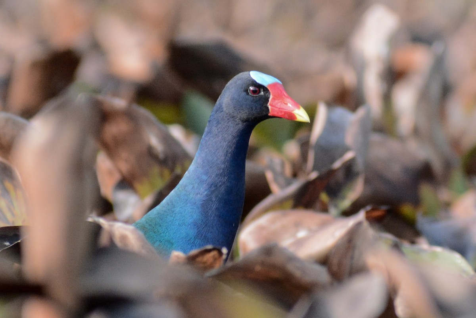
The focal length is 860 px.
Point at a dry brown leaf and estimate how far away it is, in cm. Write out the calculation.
Location: (58, 195)
Edges: (54, 298), (64, 98)
Size in the image = sqrt((64 - 54)**2 + (298 - 98)**2) = 200 px
Real size ~ 10.1 cm
Depth = focal length * real size / size in the image = 860 * 10.1 / 200 = 43.4 cm
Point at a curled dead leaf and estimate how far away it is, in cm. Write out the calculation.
Location: (273, 274)
Edges: (211, 272), (330, 279)
Size in the image = sqrt((330 - 211)**2 + (279 - 272)**2) = 119 px
Real size ~ 7.2 cm
Depth = focal length * real size / size in the image = 860 * 7.2 / 119 = 52.0 cm
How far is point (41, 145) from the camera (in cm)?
43.1
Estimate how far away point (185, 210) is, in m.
0.697
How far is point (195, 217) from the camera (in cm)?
69.7
